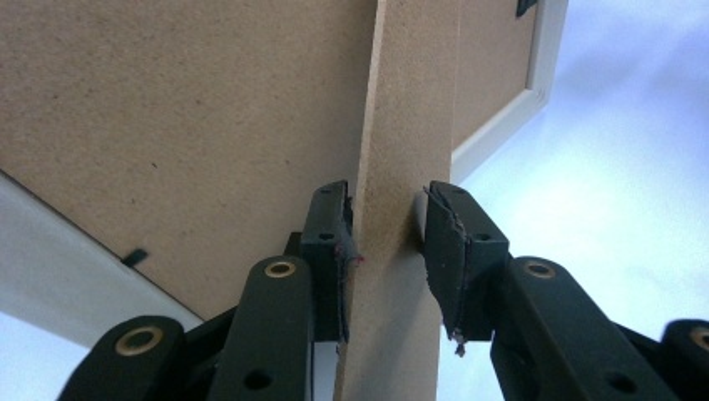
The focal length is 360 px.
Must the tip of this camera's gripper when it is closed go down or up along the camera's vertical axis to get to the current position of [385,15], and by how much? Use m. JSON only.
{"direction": "up", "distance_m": 0.058}

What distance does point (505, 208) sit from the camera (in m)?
0.201

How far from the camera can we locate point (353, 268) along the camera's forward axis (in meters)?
0.086

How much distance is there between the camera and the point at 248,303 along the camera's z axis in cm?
6.1

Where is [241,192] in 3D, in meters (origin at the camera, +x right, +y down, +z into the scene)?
(-0.044, -0.003, 0.142)

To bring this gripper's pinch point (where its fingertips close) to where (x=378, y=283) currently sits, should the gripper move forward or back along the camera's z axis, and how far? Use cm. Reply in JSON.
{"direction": "back", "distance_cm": 2.2}

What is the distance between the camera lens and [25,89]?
0.326ft

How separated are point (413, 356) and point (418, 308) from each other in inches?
0.51

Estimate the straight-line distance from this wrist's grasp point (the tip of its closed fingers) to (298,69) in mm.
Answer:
69

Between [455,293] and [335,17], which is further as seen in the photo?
[335,17]

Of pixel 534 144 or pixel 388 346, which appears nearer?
pixel 388 346

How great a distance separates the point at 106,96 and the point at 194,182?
0.038 meters

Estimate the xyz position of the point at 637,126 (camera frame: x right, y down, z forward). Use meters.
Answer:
(0.176, -0.046, 0.222)

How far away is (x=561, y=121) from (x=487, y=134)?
5.2 centimetres

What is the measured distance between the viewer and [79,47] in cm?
10.2

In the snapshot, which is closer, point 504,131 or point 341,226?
point 341,226

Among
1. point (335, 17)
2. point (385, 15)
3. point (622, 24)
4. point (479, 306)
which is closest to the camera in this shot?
point (479, 306)

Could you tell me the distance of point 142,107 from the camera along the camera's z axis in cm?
11.6

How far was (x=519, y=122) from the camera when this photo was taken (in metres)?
0.234

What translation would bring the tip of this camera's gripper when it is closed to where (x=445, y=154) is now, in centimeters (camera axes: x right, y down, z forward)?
(2.2, -2.3, 1.5)

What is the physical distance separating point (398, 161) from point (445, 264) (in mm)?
32

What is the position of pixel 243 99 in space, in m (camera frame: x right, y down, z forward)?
(-0.040, -0.037, 0.133)

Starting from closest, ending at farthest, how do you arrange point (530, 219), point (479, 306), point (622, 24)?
point (479, 306) → point (530, 219) → point (622, 24)

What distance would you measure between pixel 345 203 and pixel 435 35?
0.228 ft

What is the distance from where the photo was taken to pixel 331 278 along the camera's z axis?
7.6 cm

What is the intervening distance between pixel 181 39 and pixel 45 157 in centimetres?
5.4

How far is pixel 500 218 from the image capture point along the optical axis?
198mm
